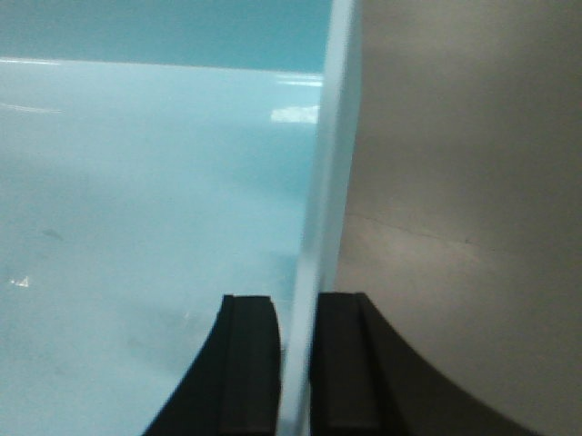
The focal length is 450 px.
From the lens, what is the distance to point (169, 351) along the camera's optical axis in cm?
20.8

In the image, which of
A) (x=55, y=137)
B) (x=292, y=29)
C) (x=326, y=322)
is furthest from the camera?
(x=55, y=137)

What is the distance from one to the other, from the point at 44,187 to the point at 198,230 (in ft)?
0.256

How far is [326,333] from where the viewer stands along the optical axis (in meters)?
0.095

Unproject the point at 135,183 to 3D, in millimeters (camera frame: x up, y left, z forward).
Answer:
(10, 73, 213)

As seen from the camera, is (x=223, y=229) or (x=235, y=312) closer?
(x=235, y=312)

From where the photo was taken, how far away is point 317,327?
100mm

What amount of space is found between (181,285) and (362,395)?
0.144 metres

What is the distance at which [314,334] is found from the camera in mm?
100

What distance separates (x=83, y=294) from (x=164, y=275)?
0.039 metres

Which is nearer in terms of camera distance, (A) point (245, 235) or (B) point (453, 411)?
(B) point (453, 411)

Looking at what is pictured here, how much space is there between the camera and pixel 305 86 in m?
0.213

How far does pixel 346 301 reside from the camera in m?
0.106

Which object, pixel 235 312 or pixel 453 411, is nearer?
pixel 453 411

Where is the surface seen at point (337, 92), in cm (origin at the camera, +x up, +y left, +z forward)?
(2.6, -1.1, 10.5)

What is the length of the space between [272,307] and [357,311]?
2.0cm

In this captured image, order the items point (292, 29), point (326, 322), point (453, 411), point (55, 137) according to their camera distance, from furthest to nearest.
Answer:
1. point (55, 137)
2. point (292, 29)
3. point (326, 322)
4. point (453, 411)

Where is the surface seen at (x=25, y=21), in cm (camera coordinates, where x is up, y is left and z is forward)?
(8.4, 12.1, 20.7)

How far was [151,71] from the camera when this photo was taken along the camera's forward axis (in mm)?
217

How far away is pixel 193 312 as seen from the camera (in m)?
0.210

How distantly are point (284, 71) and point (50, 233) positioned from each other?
5.30 inches

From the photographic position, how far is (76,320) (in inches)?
8.26

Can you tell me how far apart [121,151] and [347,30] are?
145mm
